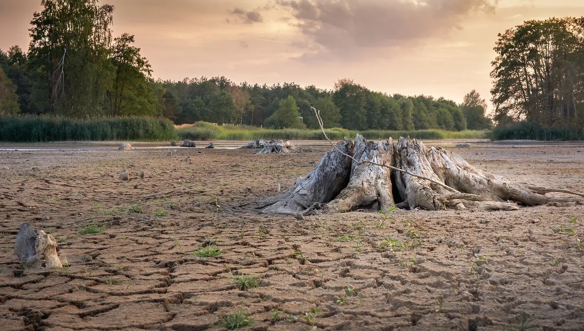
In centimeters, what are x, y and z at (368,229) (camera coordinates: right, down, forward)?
(89, 73, 539)

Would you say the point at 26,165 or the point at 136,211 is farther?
the point at 26,165

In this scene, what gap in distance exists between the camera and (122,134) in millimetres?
32375

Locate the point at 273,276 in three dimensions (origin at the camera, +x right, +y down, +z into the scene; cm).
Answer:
(-15, 89, 374)

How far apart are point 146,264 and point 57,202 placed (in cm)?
468

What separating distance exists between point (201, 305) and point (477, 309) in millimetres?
1795

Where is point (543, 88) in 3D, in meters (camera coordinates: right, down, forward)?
(24.10, -7.33, 44.72)

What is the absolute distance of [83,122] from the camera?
3170cm

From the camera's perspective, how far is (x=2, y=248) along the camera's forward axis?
4.74m

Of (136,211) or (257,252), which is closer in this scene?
(257,252)

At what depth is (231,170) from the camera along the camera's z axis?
1391 centimetres

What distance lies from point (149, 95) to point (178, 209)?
53.0m

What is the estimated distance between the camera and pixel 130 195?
9.13 m

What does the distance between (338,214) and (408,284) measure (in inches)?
116

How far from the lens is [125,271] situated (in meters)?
3.95

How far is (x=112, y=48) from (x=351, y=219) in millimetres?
51936

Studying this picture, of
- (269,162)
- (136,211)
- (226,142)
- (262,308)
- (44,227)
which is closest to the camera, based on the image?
(262,308)

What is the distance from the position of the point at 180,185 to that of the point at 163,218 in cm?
415

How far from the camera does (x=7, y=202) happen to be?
25.1 ft

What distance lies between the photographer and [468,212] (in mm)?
6332

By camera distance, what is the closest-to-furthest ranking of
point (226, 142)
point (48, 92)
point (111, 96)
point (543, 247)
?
point (543, 247) < point (226, 142) < point (48, 92) < point (111, 96)

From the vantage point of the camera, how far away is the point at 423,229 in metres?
5.28

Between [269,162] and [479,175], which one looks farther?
[269,162]
